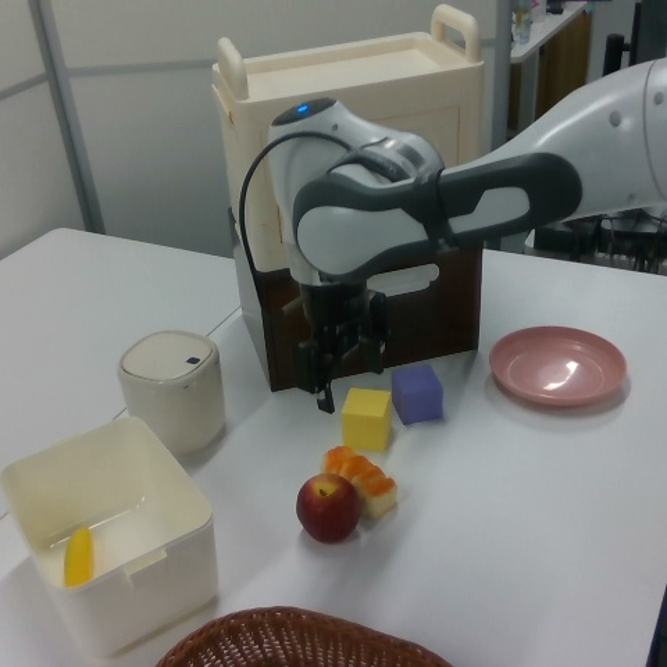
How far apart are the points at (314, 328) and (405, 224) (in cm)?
26.1
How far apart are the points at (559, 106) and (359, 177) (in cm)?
17.6
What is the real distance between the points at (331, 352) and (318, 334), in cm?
2.7
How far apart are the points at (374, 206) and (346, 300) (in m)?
0.21
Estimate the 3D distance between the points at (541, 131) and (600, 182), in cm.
6.1
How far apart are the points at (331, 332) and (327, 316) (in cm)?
2.8
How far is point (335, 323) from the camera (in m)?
0.93
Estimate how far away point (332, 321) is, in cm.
92.9
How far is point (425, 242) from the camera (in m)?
0.71
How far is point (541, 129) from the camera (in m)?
0.66
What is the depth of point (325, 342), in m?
0.94
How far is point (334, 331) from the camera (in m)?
0.95
